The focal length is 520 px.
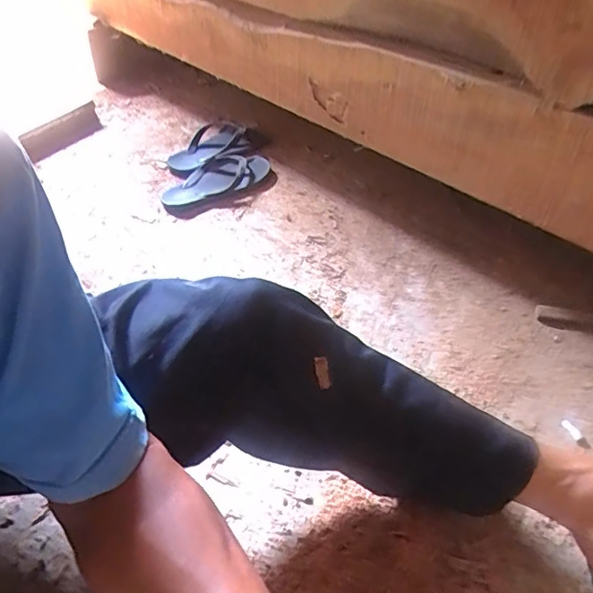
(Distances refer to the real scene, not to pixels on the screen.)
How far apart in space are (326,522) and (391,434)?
159 millimetres

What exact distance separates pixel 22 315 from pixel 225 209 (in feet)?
2.622

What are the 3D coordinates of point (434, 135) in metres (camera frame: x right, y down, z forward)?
(0.211, -0.245, 0.786)

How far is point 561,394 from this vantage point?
2.368 ft

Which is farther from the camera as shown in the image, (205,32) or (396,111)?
(205,32)

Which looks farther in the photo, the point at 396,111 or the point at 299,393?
the point at 396,111

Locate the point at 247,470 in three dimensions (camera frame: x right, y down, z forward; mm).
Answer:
(-59, 210, 623)

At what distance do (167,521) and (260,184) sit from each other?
0.898 metres

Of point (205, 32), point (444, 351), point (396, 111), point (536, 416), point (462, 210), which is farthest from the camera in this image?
point (205, 32)

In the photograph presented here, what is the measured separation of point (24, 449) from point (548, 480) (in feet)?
1.551

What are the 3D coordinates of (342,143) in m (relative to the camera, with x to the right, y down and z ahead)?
(0.109, -0.361, 1.222)

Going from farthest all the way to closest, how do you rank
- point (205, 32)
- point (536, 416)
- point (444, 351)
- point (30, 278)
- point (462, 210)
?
point (205, 32), point (462, 210), point (444, 351), point (536, 416), point (30, 278)

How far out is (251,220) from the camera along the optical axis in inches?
40.05

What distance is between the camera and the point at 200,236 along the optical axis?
38.45 inches

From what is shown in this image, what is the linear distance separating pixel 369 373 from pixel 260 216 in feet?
1.977

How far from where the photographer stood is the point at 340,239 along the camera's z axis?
96.3cm

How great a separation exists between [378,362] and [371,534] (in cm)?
20.2

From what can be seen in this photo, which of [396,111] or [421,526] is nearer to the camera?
[421,526]

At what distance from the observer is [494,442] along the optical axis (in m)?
0.491

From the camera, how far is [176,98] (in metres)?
1.395

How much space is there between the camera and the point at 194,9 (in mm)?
1145

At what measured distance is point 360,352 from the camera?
0.506 m

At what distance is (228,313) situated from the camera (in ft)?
1.524
